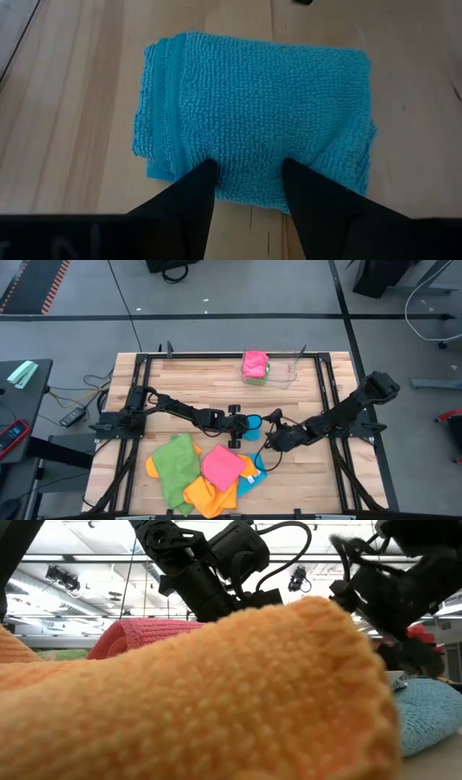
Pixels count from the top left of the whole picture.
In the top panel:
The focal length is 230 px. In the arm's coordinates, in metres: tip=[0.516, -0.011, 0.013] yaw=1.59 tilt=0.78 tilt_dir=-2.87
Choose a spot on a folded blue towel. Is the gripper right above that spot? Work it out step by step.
Folded blue towel: at (253, 119)
Spot straight below the gripper: (254, 172)
Offset right in the image ≈ 0.002 m
Offset up in the image ≈ 0.019 m
Image right, in the arm's axes = (cos(yaw), sin(yaw)) = (cos(1.59), sin(1.59)) = (-0.019, 1.000)
Image up, in the arm's axes = (-sin(yaw), cos(yaw)) = (-1.000, -0.019)
Move = offset right · image right + offset up · image up = 0.002 · (-0.019, 1.000) + 0.019 · (-1.000, -0.019) = (-0.019, 0.002) m
New position = tip + move = (0.516, -0.011) + (-0.019, 0.002) = (0.497, -0.009) m
Distance to move = √((-0.019)² + 0.002²) = 0.019 m
Lined up (within 0.02 m)? 0.019 < 0.02, so yes
